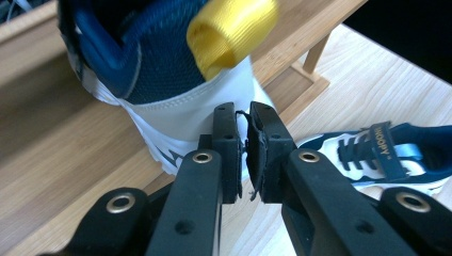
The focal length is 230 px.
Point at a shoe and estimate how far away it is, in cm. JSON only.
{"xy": [384, 155], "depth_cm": 26.3}
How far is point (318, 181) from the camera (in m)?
0.067
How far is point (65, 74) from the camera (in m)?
0.207
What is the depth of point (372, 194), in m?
0.325
